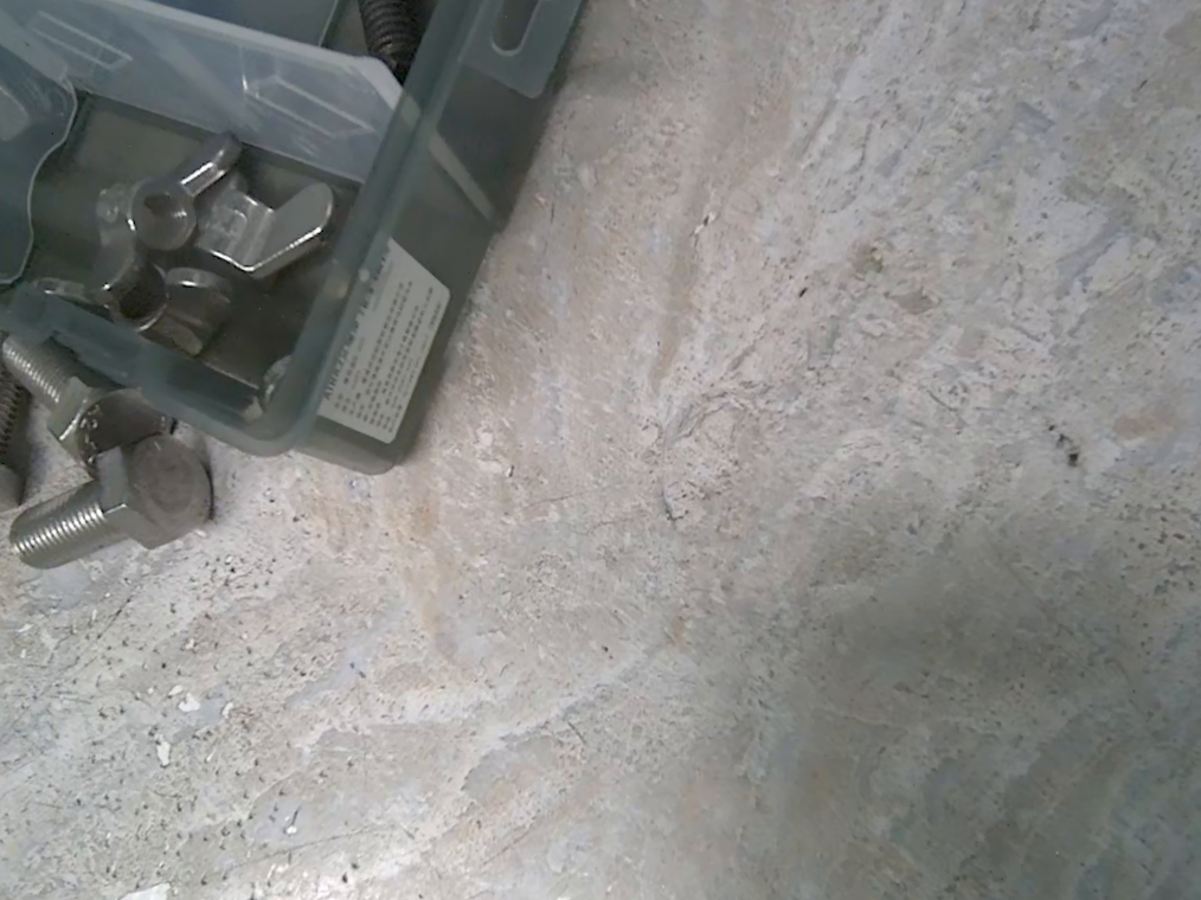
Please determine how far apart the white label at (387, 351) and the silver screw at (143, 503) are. The distance from the white label at (387, 351) to the silver screw at (143, 503) is 7.2 cm.
